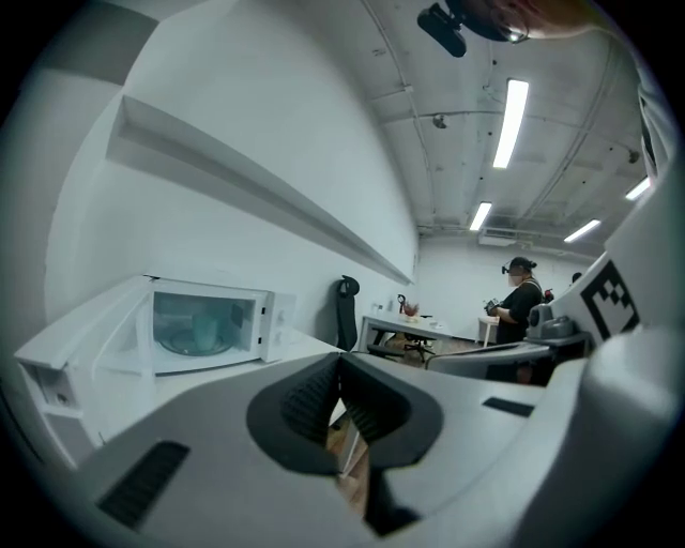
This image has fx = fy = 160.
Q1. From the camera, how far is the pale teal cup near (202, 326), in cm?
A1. Approximately 34.5 centimetres.

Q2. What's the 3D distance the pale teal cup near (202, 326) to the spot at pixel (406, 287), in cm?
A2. Approximately 375.6 centimetres.

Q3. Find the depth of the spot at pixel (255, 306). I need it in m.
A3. Approximately 0.454 metres.

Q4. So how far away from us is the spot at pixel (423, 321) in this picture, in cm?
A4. Approximately 175.7 centimetres.

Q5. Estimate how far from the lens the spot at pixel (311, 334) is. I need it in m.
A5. Approximately 1.096 metres.

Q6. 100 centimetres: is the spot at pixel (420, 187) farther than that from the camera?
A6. Yes.

